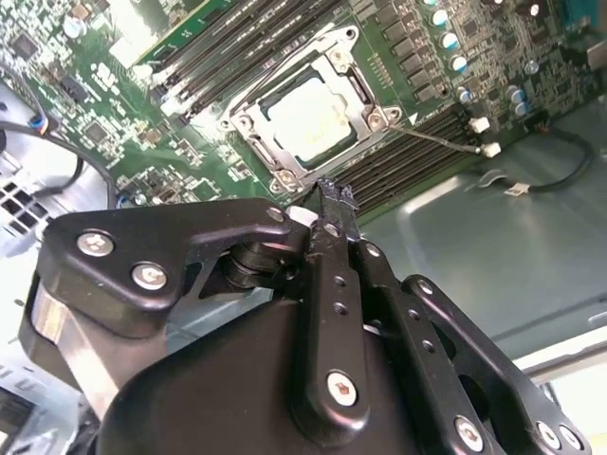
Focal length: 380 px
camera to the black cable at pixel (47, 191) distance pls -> 27.6 cm
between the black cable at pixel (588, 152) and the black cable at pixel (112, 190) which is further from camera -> the black cable at pixel (112, 190)
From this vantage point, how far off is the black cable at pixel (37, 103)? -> 23.0 cm
